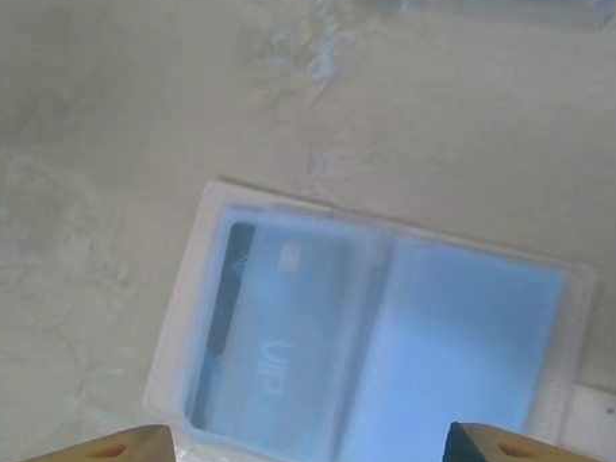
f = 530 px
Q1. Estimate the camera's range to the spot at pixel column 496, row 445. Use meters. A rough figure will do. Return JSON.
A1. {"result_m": 0.08}

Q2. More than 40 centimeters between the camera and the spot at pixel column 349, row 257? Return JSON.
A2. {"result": false}

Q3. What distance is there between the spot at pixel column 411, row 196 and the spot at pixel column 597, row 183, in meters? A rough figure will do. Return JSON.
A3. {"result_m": 0.07}

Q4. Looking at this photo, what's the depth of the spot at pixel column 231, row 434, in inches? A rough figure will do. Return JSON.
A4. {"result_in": 8}

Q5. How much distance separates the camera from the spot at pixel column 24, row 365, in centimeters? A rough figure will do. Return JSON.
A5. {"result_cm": 26}

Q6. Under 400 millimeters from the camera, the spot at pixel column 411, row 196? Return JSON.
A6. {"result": true}

